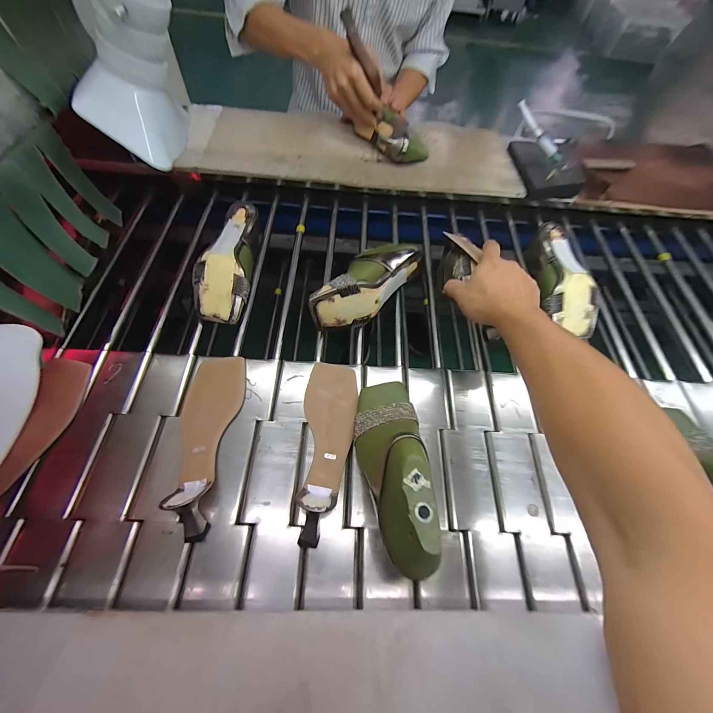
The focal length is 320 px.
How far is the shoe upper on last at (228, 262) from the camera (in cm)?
54.6
